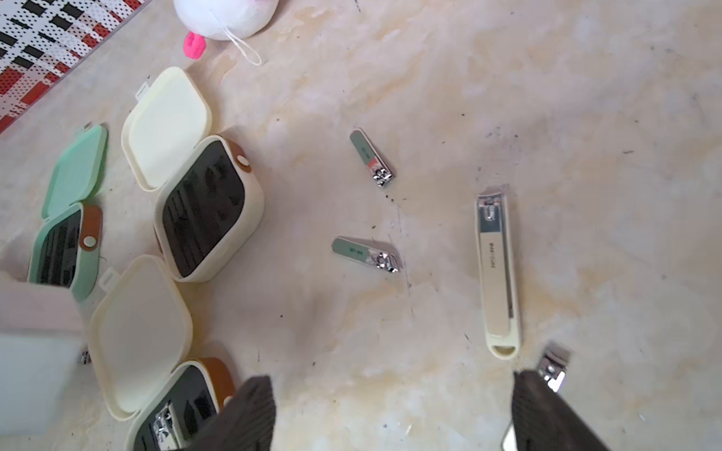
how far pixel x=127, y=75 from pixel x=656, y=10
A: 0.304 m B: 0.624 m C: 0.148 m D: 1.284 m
B: 0.624 m

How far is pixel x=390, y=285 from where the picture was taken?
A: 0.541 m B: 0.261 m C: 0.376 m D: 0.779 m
B: 0.261 m

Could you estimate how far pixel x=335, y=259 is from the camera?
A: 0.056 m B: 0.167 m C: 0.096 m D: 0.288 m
D: 0.288 m

